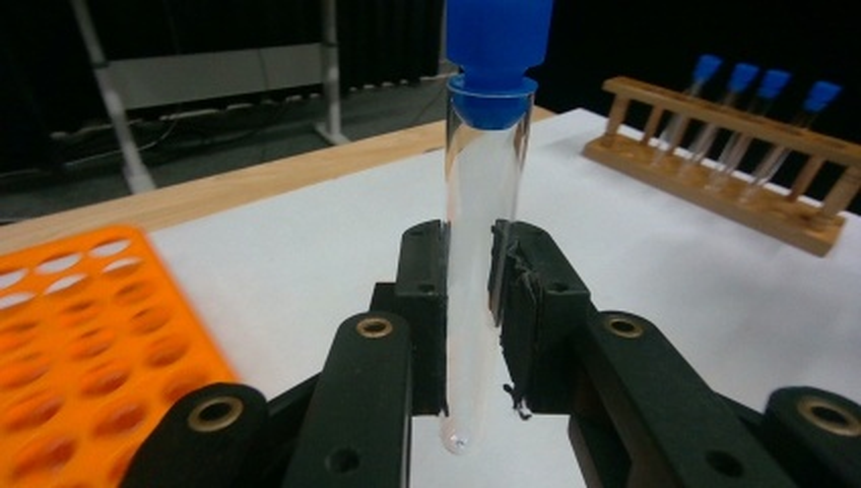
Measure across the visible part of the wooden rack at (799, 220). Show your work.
Real size ≈ 8.9 cm
Edges: (710, 207), (738, 112)
Apparent size = √((738 - 710)² + (207 - 112)²) = 99 px
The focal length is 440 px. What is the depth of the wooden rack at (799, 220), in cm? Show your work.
Distance from the camera = focal length × real size / apparent size = 440 × 8.9 / 99 = 39.6 cm
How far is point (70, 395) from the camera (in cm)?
16.5
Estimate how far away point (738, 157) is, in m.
0.433
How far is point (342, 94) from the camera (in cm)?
235.1
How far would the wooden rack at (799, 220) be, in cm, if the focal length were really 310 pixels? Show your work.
Distance from the camera = focal length × real size / apparent size = 310 × 8.9 / 99 = 27.9 cm
